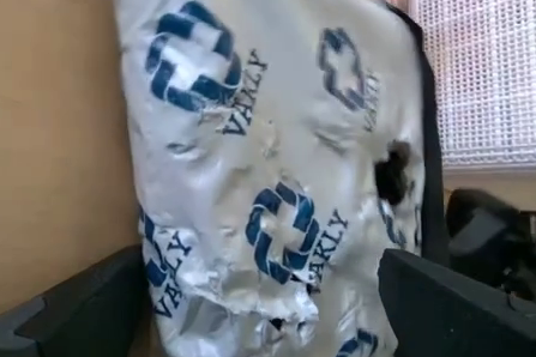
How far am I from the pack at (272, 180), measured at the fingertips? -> 29 mm away.
